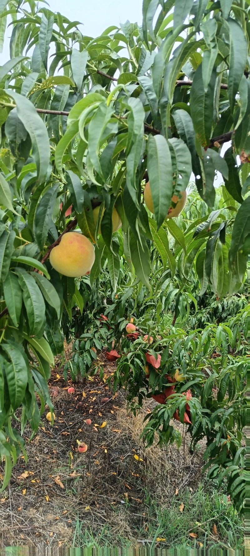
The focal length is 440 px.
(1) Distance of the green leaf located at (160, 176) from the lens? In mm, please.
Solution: Measured from the camera, the green leaf located at (160, 176) is 624mm away.
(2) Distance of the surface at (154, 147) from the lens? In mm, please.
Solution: Measured from the camera, the surface at (154, 147) is 651mm away.
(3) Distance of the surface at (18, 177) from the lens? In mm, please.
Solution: Measured from the camera, the surface at (18, 177) is 879mm away.
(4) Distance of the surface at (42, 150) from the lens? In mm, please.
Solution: Measured from the camera, the surface at (42, 150) is 679mm away.
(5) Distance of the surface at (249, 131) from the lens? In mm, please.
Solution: Measured from the camera, the surface at (249, 131) is 711mm away.
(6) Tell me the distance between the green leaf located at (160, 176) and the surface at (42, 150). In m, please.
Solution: The green leaf located at (160, 176) and the surface at (42, 150) are 0.191m apart.
